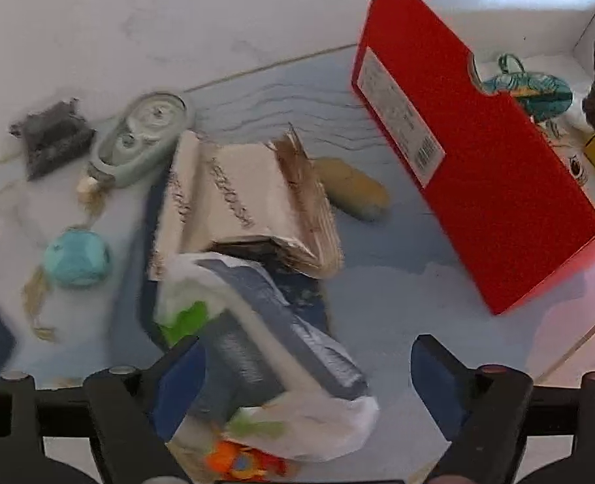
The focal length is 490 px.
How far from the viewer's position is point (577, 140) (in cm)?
36.0

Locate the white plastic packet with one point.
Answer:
(262, 354)

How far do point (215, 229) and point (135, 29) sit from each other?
0.730 ft

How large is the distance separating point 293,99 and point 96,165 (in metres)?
0.147

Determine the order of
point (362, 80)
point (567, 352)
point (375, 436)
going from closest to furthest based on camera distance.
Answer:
point (375, 436) < point (567, 352) < point (362, 80)

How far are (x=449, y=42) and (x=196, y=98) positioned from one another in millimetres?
177

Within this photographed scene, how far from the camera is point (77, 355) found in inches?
9.21

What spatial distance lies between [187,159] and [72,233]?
0.247ft

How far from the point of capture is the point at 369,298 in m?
0.273

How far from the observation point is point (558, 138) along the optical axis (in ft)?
1.047

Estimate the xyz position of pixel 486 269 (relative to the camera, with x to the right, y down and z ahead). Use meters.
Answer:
(0.110, 0.016, 0.272)

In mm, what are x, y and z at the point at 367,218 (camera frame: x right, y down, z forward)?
(42, -14, 294)

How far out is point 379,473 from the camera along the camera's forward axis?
0.742 feet

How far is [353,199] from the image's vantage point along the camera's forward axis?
0.952ft

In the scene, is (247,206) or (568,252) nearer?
(568,252)

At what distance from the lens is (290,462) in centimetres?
22.2

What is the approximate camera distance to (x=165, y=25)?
1.197 ft

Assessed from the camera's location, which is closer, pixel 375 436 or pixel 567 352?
pixel 375 436
